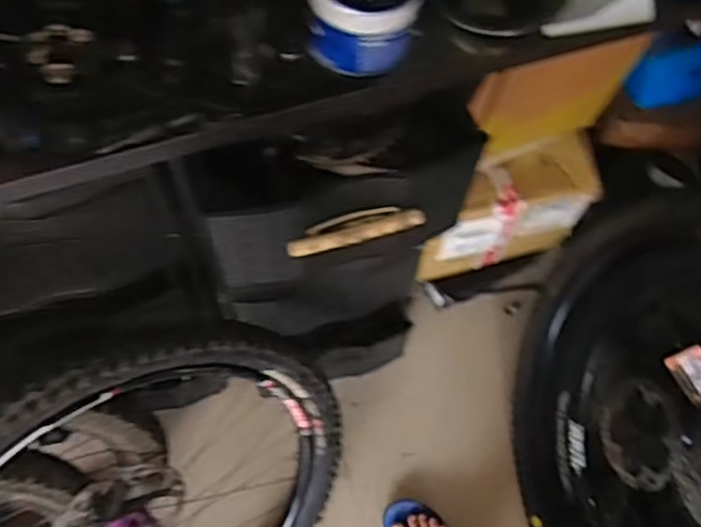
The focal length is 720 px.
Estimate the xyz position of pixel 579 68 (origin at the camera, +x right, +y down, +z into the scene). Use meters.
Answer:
(0.338, -0.287, 1.059)

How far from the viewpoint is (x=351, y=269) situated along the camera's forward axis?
3.811 ft

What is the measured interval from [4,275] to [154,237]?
16.0 cm

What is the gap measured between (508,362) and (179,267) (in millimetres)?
825

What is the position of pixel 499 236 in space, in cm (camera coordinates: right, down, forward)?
(25.0, -4.6, 121.2)

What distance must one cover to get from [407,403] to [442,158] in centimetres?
72.2

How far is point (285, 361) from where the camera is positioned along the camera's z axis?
101.1 cm

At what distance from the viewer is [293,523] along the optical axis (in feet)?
4.027

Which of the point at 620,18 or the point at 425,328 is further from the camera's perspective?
the point at 425,328

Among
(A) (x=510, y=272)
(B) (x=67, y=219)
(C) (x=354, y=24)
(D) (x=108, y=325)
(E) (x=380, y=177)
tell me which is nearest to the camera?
(C) (x=354, y=24)

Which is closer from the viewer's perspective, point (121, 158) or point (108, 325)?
point (121, 158)

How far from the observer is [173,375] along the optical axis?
0.898 meters

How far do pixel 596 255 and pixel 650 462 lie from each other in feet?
1.148

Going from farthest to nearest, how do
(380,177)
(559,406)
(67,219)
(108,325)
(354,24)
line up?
(559,406)
(108,325)
(380,177)
(67,219)
(354,24)

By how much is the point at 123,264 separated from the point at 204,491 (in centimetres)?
42.1

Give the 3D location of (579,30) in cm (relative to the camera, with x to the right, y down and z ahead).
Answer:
(22.2, -22.5, 69.1)

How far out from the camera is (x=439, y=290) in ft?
4.748

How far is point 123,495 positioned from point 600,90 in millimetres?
911

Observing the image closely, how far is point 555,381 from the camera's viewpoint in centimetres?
133.4

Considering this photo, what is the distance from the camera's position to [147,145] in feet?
2.158

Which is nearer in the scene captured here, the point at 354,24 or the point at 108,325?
the point at 354,24

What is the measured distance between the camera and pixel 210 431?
42.85 inches

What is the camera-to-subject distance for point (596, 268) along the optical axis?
123.2cm
